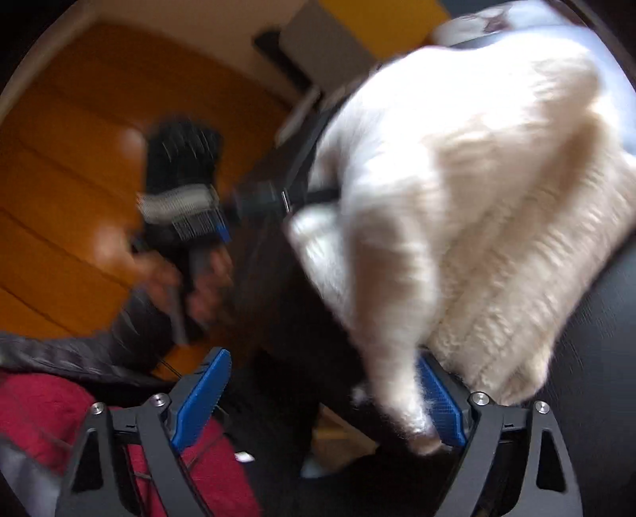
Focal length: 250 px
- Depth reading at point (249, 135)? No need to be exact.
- About 1.35 m.
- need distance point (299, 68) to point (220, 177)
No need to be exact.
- About 0.76 m.
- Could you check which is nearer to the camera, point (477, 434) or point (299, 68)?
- Point (477, 434).
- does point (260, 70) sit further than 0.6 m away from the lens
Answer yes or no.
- Yes.
